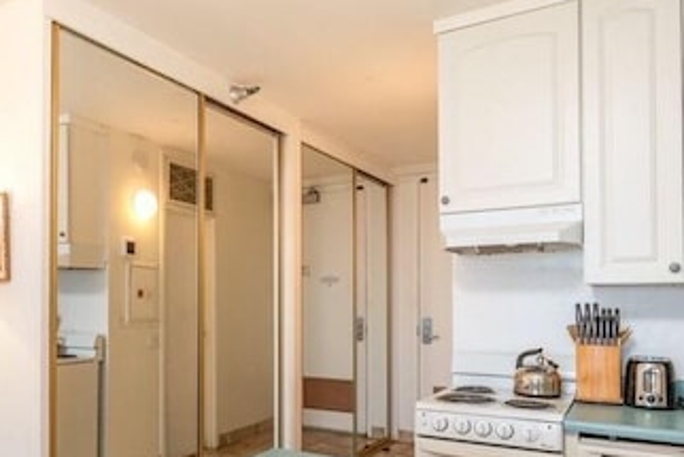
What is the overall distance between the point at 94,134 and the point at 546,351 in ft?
7.28

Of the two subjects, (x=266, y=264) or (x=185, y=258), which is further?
(x=266, y=264)

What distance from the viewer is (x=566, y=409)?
225 centimetres

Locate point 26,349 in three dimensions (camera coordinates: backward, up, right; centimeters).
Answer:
(-203, -46, -121)

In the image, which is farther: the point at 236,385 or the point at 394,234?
the point at 394,234

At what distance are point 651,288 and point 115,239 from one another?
7.53 feet

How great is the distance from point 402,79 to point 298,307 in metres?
1.52

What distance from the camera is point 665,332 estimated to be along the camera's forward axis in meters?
2.52

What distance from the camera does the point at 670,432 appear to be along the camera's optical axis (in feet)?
6.28

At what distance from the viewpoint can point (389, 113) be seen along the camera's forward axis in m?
3.95

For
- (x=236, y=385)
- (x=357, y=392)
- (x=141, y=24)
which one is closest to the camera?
(x=141, y=24)

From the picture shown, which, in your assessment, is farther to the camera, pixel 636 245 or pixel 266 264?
pixel 266 264

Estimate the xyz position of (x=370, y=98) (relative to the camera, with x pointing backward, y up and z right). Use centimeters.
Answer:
(-367, 76, 14)

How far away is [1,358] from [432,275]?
3.68 meters

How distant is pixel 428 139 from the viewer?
14.8 feet

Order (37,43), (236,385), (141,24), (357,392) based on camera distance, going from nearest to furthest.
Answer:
(37,43), (141,24), (236,385), (357,392)

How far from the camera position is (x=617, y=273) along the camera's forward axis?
2.33 metres

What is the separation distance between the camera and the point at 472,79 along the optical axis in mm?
2658

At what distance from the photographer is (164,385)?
2778mm

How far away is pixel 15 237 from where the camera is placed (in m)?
2.12

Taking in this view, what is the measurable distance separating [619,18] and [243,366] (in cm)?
250

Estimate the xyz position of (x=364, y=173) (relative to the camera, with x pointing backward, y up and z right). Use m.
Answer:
(-4.91, 0.43, 0.15)

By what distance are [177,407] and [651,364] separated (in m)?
2.11
